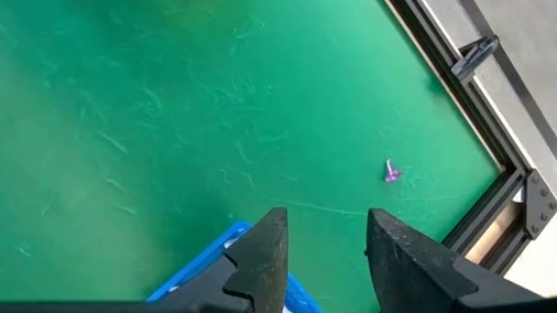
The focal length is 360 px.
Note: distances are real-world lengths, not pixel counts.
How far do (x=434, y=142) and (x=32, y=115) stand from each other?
1.226ft

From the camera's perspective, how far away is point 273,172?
0.336m

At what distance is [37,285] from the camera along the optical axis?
0.913ft

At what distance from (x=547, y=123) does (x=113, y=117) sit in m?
1.852

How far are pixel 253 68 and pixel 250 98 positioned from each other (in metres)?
0.029

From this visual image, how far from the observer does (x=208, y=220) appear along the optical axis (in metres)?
0.316

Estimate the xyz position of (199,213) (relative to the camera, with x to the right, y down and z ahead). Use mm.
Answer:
(-67, 49, 315)

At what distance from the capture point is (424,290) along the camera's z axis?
0.217ft

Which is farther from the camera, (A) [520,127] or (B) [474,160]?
(A) [520,127]

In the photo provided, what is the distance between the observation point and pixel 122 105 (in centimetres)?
30.8

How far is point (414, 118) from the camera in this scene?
383 millimetres

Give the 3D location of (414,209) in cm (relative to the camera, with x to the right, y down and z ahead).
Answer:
(14.5, 5.7, 37.2)

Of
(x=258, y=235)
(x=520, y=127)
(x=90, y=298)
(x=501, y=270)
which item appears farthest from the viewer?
(x=520, y=127)

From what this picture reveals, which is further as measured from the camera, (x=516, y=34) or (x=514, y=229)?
(x=516, y=34)

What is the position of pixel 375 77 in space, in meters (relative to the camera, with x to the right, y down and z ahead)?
(0.103, -0.083, 0.375)

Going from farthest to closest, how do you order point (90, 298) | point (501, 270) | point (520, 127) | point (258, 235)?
point (520, 127) > point (501, 270) > point (90, 298) > point (258, 235)

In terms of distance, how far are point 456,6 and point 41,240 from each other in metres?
1.678

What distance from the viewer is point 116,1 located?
316 millimetres

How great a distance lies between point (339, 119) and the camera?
0.359 metres

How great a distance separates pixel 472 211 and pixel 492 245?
50mm

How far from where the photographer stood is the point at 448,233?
0.380 metres

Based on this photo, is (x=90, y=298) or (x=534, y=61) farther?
(x=534, y=61)
